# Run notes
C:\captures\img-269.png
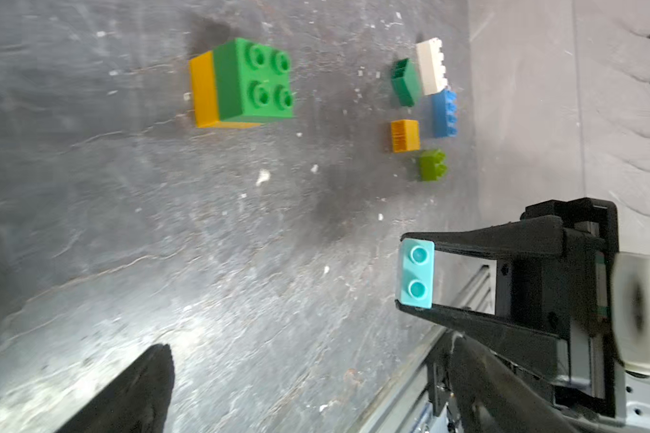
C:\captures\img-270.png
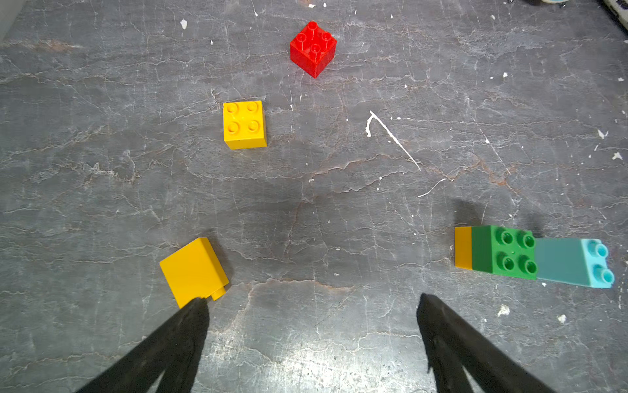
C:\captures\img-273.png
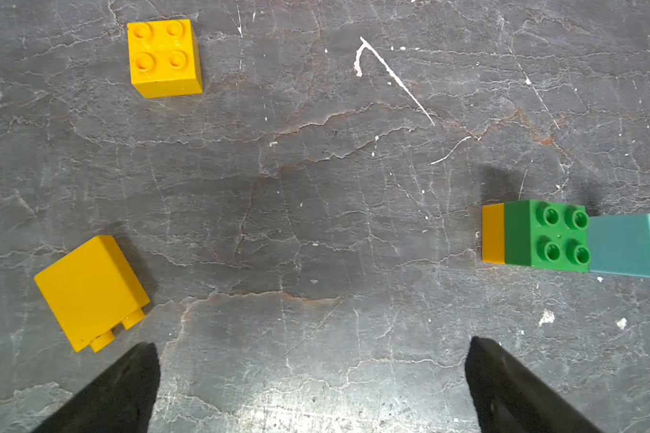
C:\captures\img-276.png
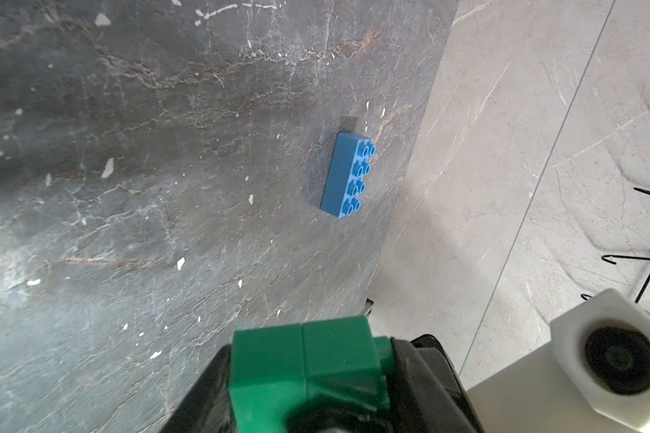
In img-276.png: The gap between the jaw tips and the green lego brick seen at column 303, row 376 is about 24 mm.
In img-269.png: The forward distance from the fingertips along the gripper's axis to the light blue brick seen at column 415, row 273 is 69 mm.
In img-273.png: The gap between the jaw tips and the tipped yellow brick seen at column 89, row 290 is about 116 mm.
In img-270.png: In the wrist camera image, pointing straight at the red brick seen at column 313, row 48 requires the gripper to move up.
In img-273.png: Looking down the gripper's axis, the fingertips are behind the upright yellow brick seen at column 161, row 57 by 113 mm.
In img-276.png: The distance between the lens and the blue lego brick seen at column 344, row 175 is 256 mm.
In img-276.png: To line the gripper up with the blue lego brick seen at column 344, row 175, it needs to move 25 mm to the right.
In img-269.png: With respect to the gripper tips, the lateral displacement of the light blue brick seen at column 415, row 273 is 54 mm to the right.
